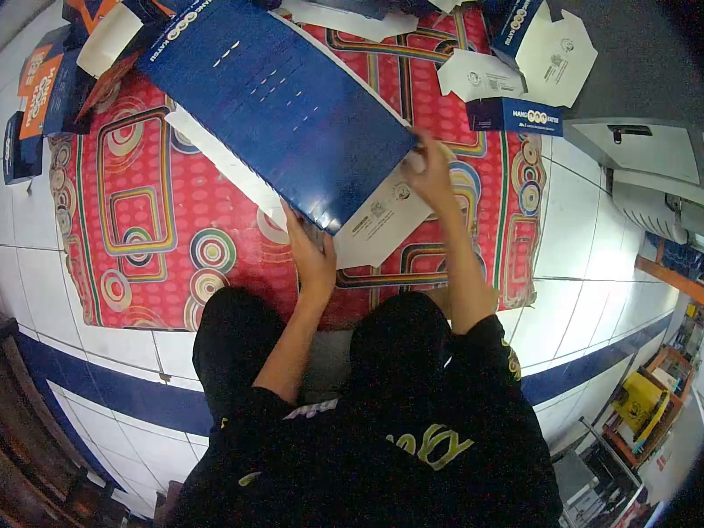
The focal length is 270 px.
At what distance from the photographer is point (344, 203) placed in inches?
13.18

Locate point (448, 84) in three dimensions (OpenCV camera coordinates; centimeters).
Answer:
(18.9, -33.4, 40.5)

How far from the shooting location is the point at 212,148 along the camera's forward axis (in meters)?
0.381

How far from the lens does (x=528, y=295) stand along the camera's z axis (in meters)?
0.553

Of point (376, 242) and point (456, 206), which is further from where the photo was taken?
point (376, 242)

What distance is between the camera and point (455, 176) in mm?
461

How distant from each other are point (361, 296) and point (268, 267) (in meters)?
0.177

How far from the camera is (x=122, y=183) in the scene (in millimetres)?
357

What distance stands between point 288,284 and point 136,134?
16.59 inches

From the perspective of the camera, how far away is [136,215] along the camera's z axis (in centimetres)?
38.4

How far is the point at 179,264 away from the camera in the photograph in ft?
1.417

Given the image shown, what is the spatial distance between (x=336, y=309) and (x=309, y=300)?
4.38 inches

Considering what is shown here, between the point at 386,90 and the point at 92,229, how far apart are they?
0.646m

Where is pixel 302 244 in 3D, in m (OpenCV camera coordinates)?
(-0.071, -0.029, 0.390)

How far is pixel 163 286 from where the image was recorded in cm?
43.2

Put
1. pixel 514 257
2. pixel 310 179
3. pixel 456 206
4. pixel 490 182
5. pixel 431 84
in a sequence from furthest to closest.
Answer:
pixel 514 257 → pixel 490 182 → pixel 431 84 → pixel 456 206 → pixel 310 179

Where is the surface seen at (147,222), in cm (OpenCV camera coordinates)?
(-37.6, -7.6, 39.2)

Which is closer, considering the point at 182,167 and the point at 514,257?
the point at 182,167

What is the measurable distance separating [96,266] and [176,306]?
22.9cm

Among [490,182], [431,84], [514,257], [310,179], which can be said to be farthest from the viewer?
[514,257]

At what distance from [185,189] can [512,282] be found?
2.291 ft

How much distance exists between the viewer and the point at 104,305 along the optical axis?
1.311ft

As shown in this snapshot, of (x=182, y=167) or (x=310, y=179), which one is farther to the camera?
(x=182, y=167)
